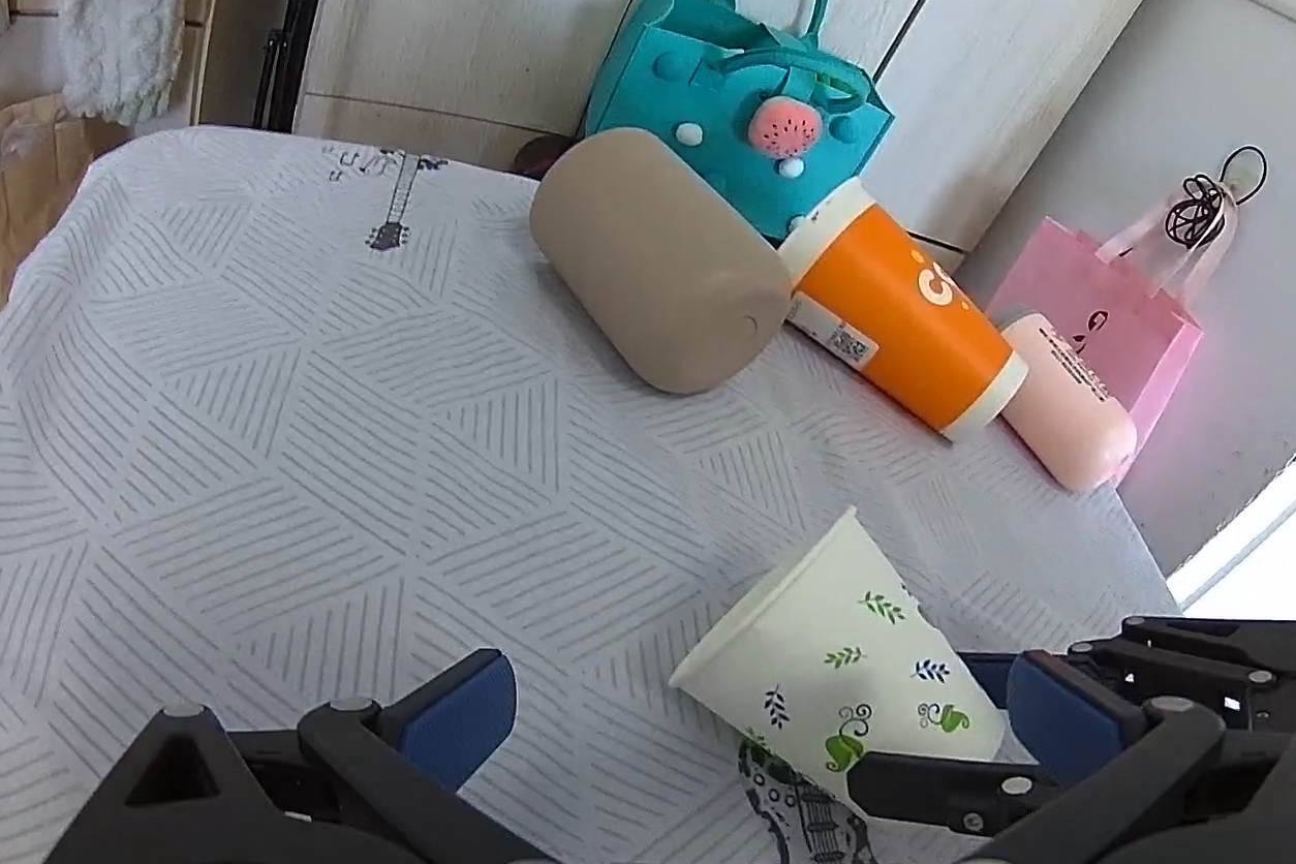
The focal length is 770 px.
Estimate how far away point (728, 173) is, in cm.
77.4
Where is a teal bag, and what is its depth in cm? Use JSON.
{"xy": [770, 116], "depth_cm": 69.3}
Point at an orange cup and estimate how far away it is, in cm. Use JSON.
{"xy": [873, 298], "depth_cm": 36.4}
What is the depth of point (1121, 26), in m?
0.950
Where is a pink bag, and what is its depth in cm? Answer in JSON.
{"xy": [1137, 335], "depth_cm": 86.2}
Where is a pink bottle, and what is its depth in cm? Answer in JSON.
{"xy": [1062, 409], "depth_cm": 41.8}
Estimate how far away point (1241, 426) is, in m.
0.796
